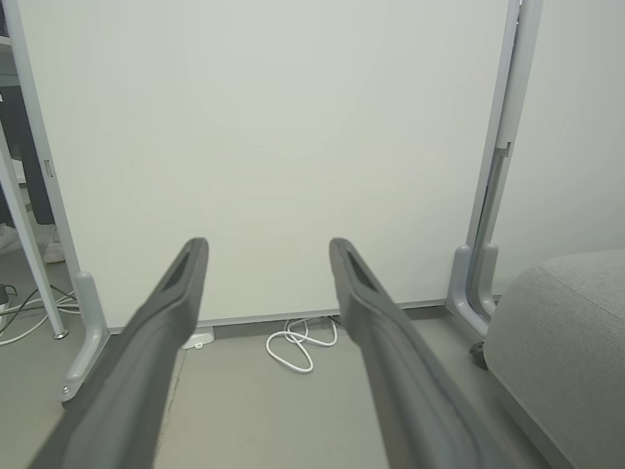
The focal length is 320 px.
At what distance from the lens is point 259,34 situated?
588 millimetres

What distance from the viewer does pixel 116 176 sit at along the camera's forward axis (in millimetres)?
634

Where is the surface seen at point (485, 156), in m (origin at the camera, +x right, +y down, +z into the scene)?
(0.406, -0.186, 0.778)

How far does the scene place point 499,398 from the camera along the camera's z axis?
2.127 ft

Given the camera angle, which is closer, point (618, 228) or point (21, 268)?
point (618, 228)

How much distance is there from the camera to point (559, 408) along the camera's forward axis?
492mm

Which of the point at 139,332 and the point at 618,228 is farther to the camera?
the point at 618,228

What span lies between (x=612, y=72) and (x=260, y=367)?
107.4cm

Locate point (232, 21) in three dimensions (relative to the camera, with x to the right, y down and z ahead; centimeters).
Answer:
(-14.9, -40.4, 57.1)

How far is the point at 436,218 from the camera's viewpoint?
2.690ft

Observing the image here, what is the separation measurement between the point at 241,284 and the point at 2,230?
1.482m

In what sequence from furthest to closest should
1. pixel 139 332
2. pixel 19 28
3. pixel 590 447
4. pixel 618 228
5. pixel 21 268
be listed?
pixel 21 268, pixel 618 228, pixel 19 28, pixel 590 447, pixel 139 332

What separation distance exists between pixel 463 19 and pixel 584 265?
51.6cm

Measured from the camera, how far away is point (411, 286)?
2.908 ft

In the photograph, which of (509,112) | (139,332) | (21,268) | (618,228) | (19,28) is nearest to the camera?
(139,332)

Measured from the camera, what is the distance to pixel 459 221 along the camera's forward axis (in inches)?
32.90

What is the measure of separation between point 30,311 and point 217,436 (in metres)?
0.807

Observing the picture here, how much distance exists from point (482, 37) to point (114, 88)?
0.760m

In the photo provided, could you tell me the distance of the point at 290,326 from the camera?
0.904 metres

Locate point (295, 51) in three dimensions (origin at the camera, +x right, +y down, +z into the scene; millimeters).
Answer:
(-31, -363, 612)

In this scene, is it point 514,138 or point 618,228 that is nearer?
point 514,138

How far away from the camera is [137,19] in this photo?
0.537 metres

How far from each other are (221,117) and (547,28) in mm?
716
